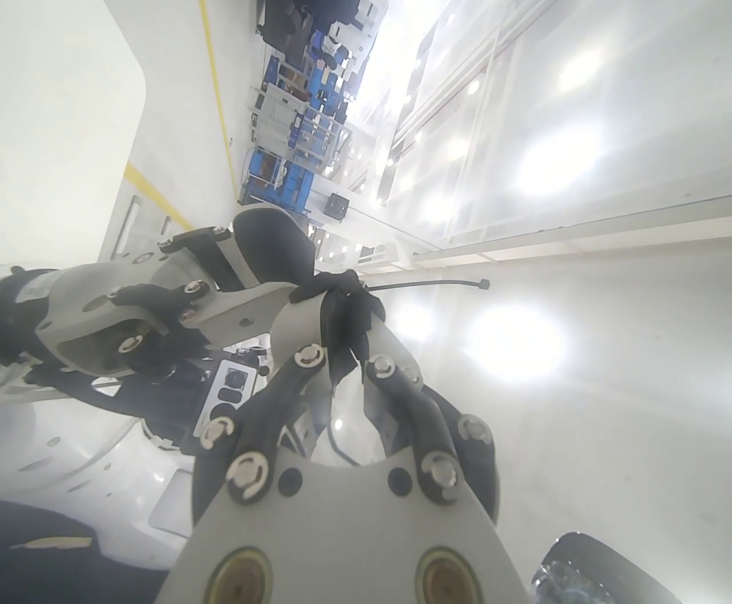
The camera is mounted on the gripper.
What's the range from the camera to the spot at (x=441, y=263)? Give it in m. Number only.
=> 5.7
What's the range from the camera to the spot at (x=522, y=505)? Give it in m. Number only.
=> 3.4
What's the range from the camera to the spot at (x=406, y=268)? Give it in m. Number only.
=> 6.3
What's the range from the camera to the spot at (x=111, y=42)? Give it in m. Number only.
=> 0.4
